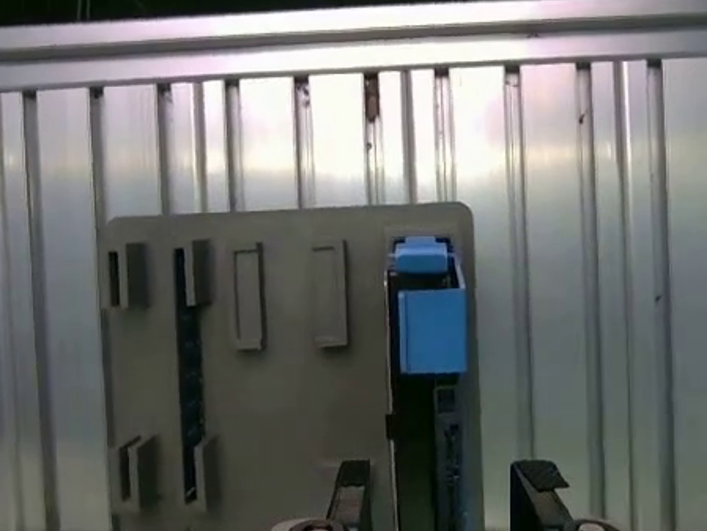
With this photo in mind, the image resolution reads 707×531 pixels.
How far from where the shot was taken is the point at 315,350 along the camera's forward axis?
1.158 feet

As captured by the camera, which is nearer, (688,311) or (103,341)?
(688,311)

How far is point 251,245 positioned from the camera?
34.5 cm

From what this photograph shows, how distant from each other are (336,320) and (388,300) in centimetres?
14.7

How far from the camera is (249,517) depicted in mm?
364

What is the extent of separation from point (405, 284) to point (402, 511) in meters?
0.074

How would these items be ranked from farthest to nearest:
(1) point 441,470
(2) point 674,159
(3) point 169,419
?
(3) point 169,419 > (2) point 674,159 > (1) point 441,470

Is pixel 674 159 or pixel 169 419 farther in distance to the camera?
pixel 169 419

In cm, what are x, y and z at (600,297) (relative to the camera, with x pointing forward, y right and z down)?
(34.4, 14.0, 1.8)

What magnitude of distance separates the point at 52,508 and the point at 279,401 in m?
0.156

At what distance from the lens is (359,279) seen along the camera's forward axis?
34.8 cm

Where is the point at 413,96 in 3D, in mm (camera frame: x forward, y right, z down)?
(350, 34, -95)

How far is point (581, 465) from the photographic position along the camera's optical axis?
0.349 meters

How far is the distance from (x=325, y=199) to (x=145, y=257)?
0.106 metres

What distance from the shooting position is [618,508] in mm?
348

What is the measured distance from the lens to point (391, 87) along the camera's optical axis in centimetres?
35.1

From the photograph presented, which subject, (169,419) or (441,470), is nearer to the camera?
(441,470)

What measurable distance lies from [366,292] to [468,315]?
60 mm

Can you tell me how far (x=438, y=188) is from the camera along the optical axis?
351 millimetres

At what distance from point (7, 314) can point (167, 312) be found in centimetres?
10.1

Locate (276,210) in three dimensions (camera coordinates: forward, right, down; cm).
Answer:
(35.3, -4.2, -3.1)

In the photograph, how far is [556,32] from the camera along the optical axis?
34.5cm

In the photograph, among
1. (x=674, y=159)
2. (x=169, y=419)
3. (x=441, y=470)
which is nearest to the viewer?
(x=441, y=470)
